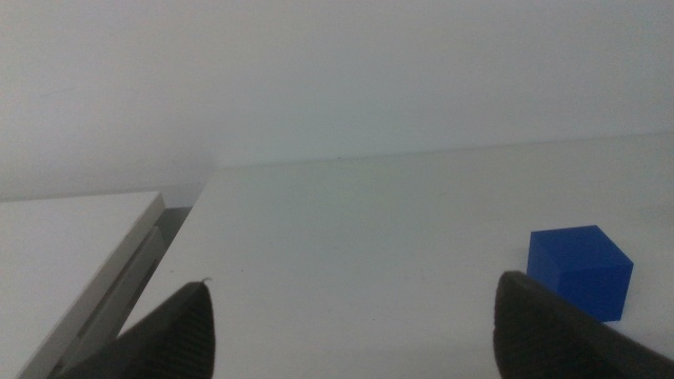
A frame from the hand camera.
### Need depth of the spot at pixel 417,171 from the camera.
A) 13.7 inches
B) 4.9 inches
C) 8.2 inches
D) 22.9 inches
D) 22.9 inches

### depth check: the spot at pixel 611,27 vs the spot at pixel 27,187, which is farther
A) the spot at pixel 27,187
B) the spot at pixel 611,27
A) the spot at pixel 27,187

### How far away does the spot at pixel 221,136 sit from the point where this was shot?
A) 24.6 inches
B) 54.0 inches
A) 24.6 inches

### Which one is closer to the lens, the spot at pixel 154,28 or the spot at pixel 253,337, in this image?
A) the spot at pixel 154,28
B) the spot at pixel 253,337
B) the spot at pixel 253,337

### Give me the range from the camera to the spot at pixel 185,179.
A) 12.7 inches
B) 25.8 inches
B) 25.8 inches

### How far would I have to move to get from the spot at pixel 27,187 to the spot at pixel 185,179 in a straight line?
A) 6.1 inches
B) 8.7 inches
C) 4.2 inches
B) 8.7 inches

